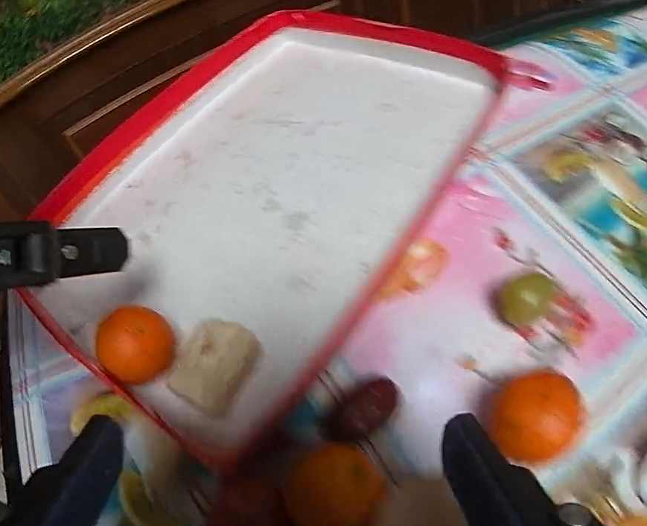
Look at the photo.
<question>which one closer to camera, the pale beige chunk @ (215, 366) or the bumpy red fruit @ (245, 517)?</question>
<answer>bumpy red fruit</answer>
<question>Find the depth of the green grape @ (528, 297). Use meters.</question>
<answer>0.174</answer>
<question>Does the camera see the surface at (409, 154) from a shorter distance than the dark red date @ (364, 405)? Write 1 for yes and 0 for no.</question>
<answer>0</answer>
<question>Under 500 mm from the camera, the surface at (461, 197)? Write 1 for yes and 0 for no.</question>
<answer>1</answer>
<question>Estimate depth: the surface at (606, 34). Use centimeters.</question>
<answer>32.4</answer>
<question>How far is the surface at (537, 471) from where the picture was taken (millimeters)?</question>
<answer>145</answer>
